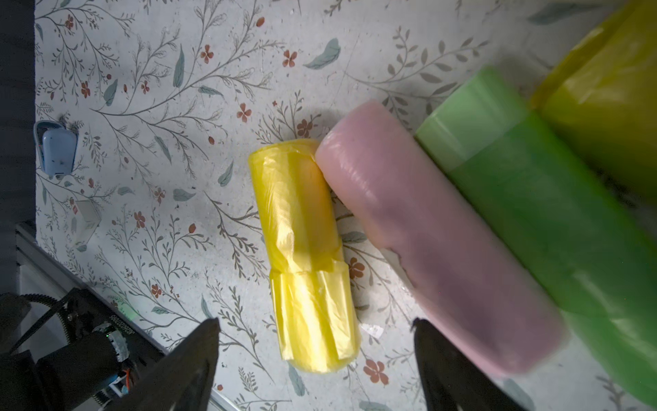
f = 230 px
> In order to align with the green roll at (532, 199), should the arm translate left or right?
Hmm, right.
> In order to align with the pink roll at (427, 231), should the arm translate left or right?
Hmm, right.
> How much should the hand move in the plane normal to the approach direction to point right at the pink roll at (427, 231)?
Move 5.2 centimetres right and 2.6 centimetres up.
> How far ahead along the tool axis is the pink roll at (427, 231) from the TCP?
Roughly 3.2 centimetres.
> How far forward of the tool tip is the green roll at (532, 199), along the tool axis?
2.8 centimetres forward.
